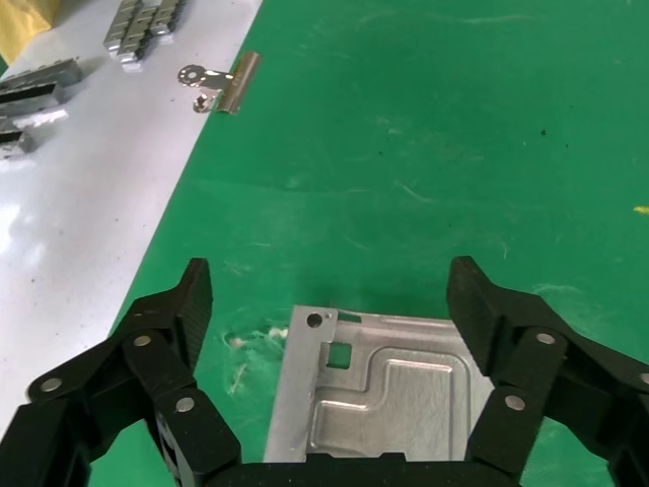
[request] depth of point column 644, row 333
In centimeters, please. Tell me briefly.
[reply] 22.3 centimetres from the camera.
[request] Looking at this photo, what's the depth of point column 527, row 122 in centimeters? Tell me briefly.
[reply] Around 30.7 centimetres.
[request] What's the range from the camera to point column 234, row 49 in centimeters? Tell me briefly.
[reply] 60.8 centimetres, roughly.
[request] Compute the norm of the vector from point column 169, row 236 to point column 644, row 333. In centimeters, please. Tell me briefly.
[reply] Close to 27.0 centimetres.
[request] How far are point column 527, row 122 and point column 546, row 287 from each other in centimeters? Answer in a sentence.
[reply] My estimate is 12.6 centimetres.
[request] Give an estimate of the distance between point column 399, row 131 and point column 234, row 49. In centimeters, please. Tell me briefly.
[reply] About 39.0 centimetres, straight-line.
